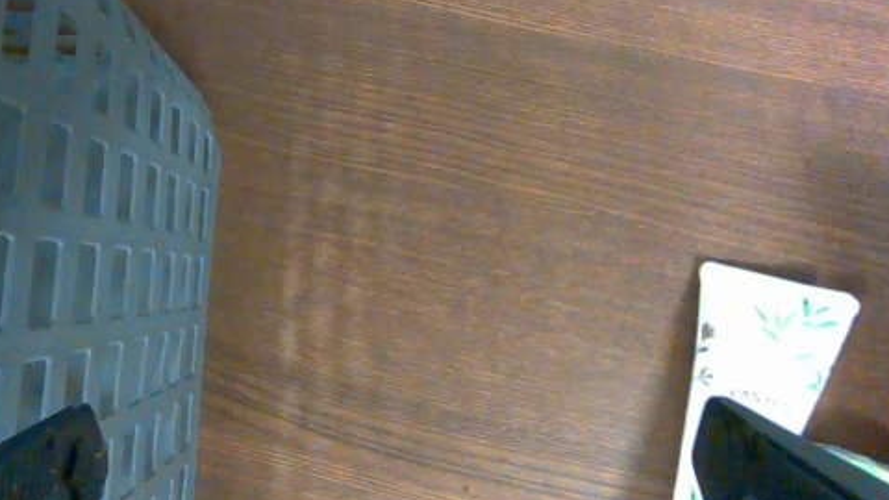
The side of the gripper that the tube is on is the right.
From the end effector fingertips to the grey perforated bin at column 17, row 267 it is 13.2 cm.
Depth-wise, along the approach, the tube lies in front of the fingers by 20.3 cm.
